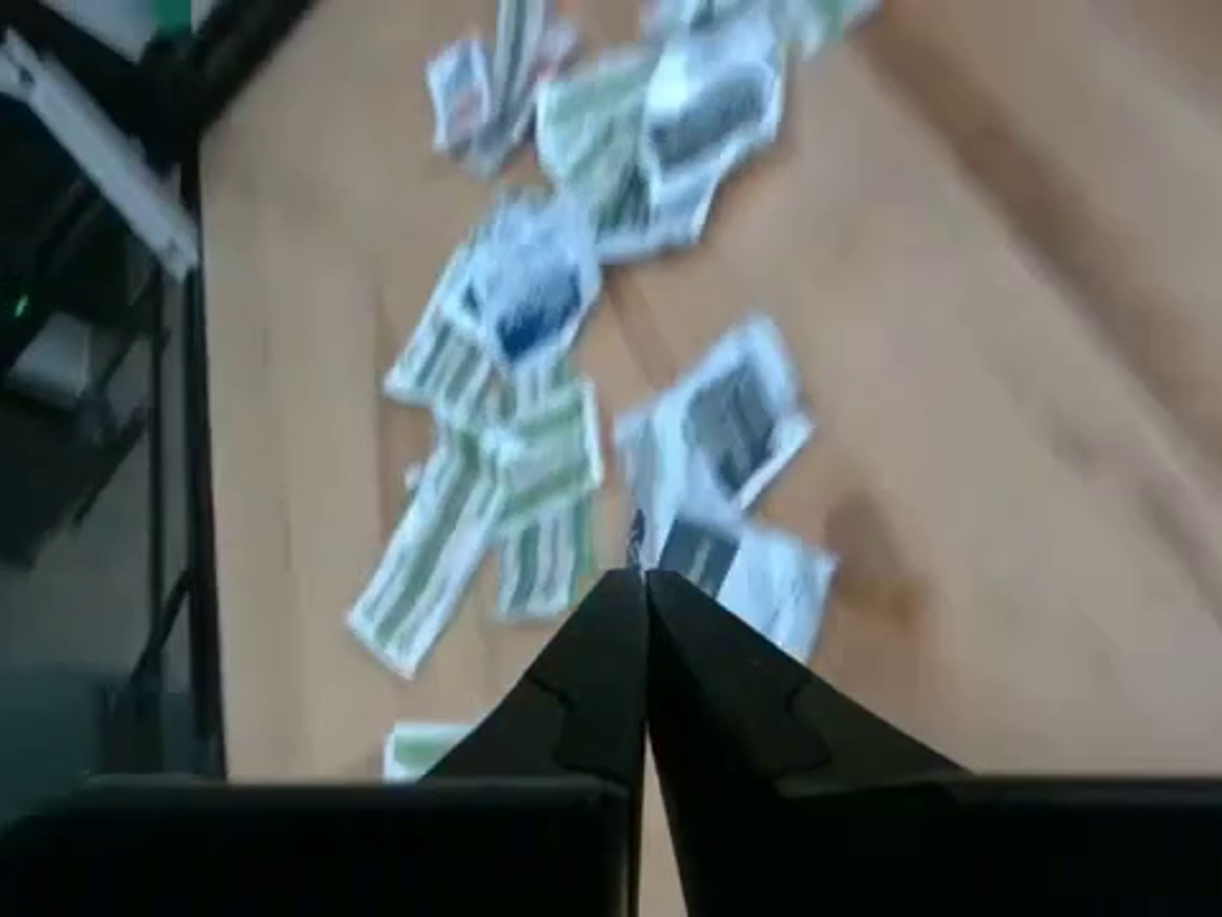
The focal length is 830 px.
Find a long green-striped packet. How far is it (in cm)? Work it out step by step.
Pixel: (400, 612)
Edges: (380, 659), (484, 446)
Size in pixels = sqrt((484 - 380)**2 + (659 - 446)**2) = 237 px
Actual size ~ 7.7 cm
Distance from the camera = focal length * actual size / size in pixels = 830 * 7.7 / 237 = 27.0 cm
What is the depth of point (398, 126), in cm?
37.6
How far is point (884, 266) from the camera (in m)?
0.21
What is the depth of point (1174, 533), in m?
0.15
